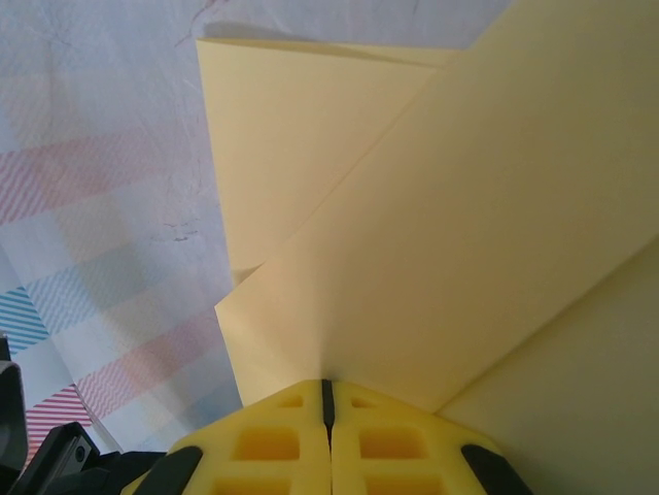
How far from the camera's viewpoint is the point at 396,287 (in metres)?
0.067

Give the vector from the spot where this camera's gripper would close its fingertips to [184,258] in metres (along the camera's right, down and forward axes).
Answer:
(-0.043, -0.032, 0.028)

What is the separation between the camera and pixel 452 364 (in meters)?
0.065

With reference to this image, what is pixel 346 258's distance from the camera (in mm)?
73

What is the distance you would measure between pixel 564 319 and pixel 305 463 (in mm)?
40

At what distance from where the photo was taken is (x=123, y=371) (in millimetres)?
275

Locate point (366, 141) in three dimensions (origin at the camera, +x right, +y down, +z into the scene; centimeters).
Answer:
(0.6, -1.5, 5.9)

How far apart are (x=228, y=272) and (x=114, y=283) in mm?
114

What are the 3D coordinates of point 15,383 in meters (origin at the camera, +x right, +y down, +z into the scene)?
(-0.091, 0.039, 0.118)

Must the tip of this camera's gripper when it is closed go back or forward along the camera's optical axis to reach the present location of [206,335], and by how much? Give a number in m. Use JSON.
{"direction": "forward", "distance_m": 0.043}

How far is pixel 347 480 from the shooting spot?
0.054 meters

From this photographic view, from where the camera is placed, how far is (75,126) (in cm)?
14.0

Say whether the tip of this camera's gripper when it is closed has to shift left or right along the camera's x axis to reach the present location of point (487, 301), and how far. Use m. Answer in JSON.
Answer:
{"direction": "right", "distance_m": 0.021}

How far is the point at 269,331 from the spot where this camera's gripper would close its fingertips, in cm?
2.4

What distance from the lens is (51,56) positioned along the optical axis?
12.9cm

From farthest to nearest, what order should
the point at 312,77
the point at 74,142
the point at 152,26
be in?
the point at 74,142 > the point at 152,26 > the point at 312,77

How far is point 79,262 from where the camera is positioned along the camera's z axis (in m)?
0.225

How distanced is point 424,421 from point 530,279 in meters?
0.033

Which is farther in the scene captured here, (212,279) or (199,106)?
(212,279)

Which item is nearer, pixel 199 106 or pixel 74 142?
pixel 199 106

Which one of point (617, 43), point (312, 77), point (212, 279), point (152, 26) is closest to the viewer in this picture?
point (617, 43)

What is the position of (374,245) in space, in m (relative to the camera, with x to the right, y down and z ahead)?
(0.008, -0.001, 0.067)

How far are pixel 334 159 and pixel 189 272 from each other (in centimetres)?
7.5

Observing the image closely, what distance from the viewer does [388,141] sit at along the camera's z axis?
0.056 meters

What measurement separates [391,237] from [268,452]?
0.043m

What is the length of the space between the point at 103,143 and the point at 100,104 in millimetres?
15
